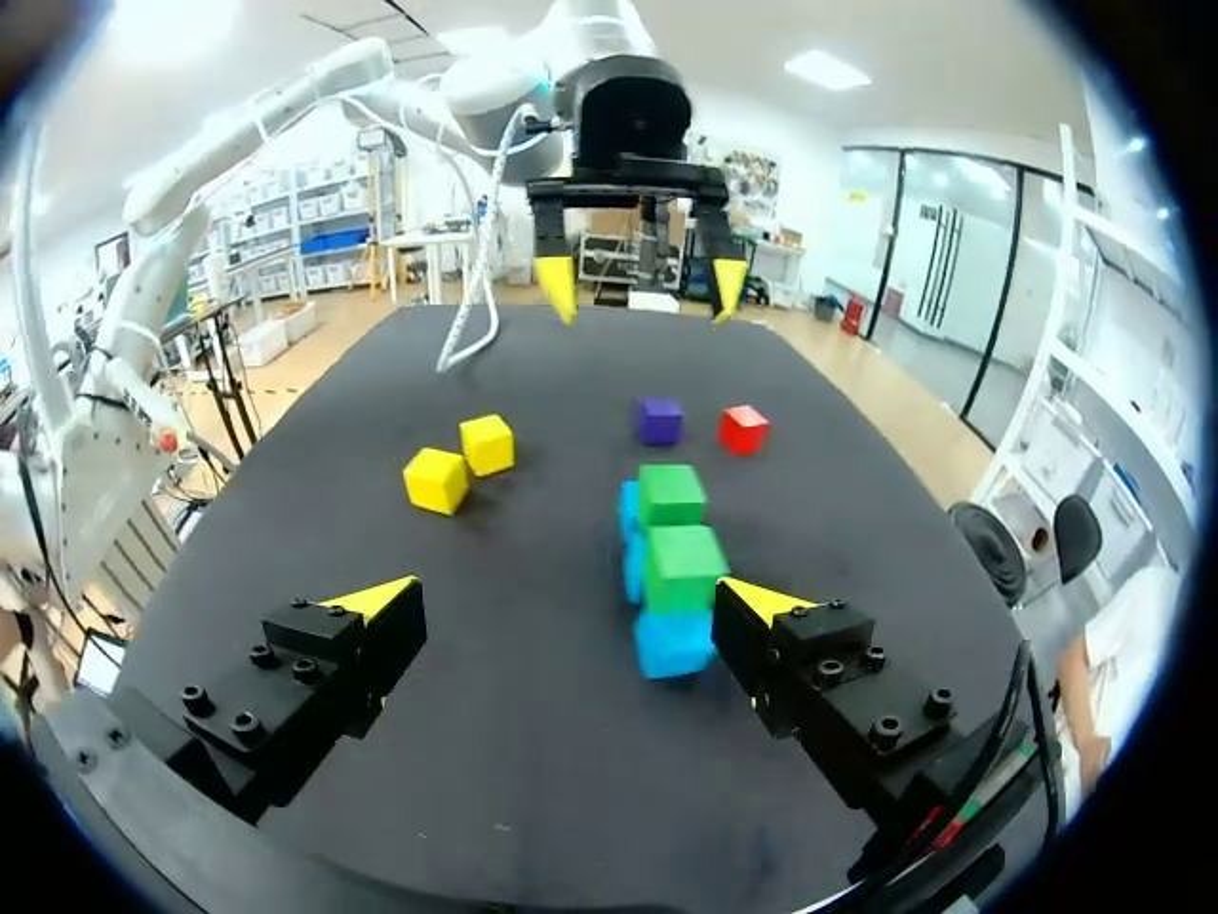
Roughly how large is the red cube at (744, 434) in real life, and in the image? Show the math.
Physical size ≈ 4.4 cm
Edges: (744, 406), (744, 456)
Apparent size = 456 - 406 = 50 px
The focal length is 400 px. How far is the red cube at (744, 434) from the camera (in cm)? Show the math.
Distance from the camera = focal length × physical size / apparent size = 400 × 4.4 / 50 = 35.2 cm
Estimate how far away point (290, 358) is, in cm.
228.0
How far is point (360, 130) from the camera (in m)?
2.699
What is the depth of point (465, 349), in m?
0.484
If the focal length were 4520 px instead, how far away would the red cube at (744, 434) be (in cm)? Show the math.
Distance from the camera = focal length × physical size / apparent size = 4520 × 4.4 / 50 = 397.8 cm
